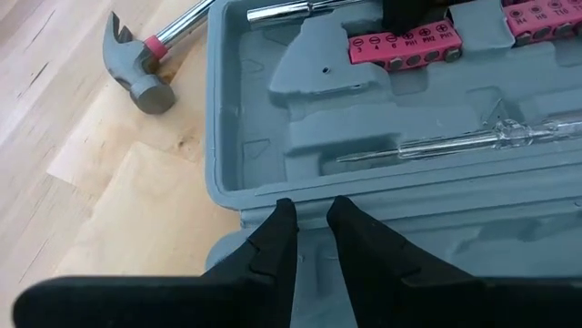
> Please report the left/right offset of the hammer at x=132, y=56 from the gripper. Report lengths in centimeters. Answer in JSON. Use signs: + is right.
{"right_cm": -9.7}
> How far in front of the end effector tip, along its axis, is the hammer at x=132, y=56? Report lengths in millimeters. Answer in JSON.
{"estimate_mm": 71}
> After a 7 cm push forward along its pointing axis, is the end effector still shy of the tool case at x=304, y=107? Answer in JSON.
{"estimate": false}
